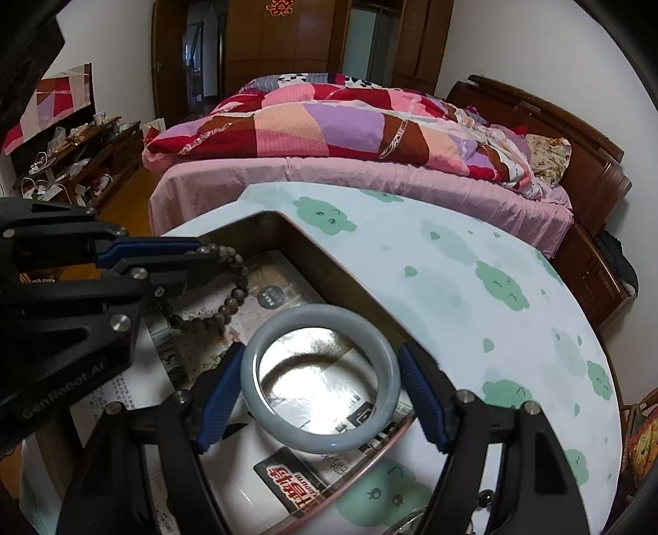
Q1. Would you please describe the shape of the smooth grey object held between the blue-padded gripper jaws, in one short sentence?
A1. It is a round ring with an open centre.

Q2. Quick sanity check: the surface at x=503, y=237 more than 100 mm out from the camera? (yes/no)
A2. yes

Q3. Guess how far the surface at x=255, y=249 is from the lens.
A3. about 181 mm

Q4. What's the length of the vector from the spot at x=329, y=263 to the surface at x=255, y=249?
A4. about 66 mm

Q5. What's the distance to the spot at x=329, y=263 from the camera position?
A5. about 145 mm

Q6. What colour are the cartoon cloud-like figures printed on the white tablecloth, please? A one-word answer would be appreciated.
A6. Green

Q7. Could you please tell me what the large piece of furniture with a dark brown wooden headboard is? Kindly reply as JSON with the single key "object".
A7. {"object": "bed"}

